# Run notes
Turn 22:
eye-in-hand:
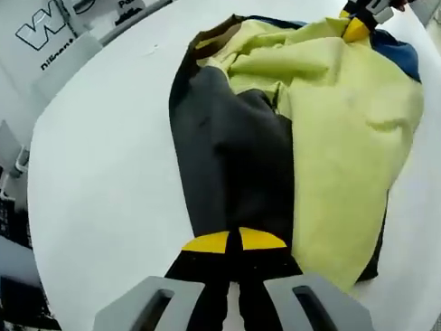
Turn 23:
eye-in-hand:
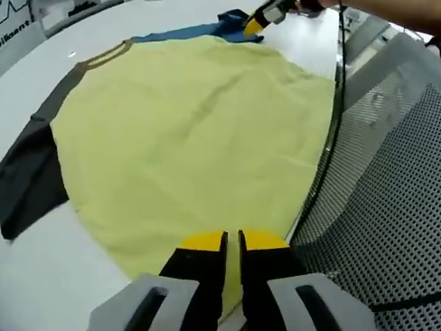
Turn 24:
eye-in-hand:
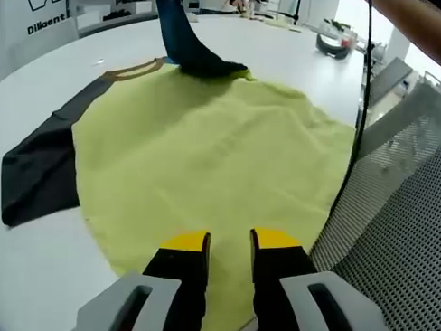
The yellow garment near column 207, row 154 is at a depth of 20.5 centimetres.
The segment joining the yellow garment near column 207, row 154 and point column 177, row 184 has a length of 4.8 centimetres.
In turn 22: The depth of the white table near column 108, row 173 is 19.9 centimetres.
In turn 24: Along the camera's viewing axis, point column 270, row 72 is 38.7 centimetres out.
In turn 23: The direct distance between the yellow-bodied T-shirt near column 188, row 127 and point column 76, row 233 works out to 15.3 centimetres.
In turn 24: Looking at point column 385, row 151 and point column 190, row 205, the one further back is point column 385, row 151.
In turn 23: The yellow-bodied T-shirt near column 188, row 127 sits 19.2 centimetres from the camera.
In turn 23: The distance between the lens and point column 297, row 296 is 5.2 centimetres.
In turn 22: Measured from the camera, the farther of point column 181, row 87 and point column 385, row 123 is point column 181, row 87.
